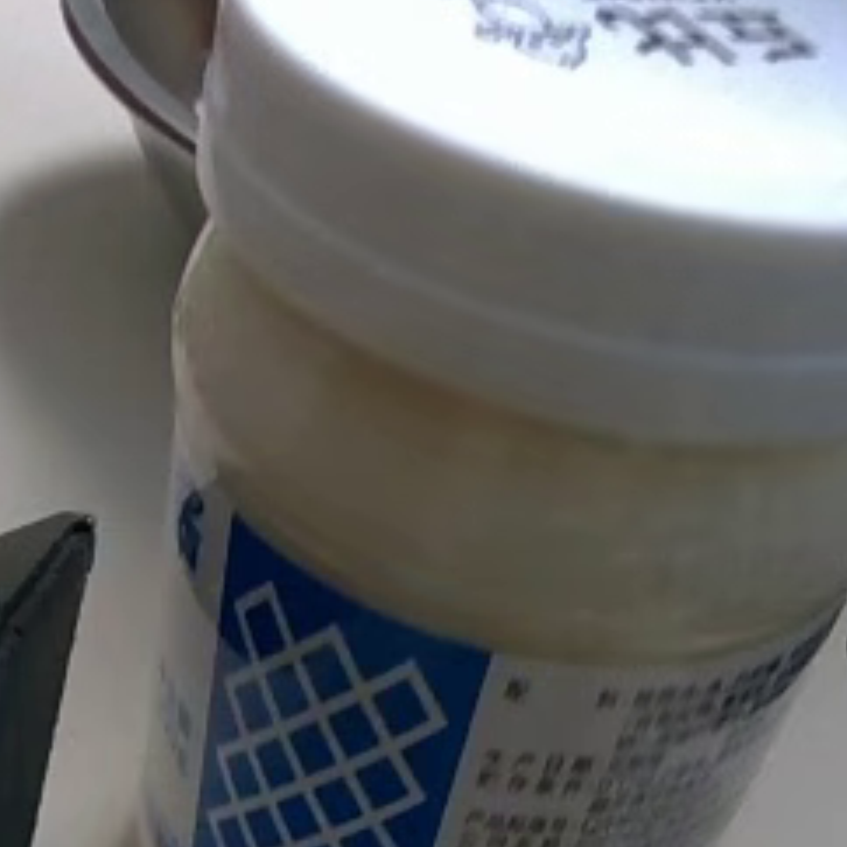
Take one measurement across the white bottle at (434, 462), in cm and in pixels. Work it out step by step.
Actual span ~ 5.6 cm
Edge pixels: (175, 355), (832, 626)
Span in pixels = sqrt((832 - 175)**2 + (626 - 355)**2) = 711 px
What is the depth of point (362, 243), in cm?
8.6
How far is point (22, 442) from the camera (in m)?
0.22
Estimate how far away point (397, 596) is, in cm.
10.0
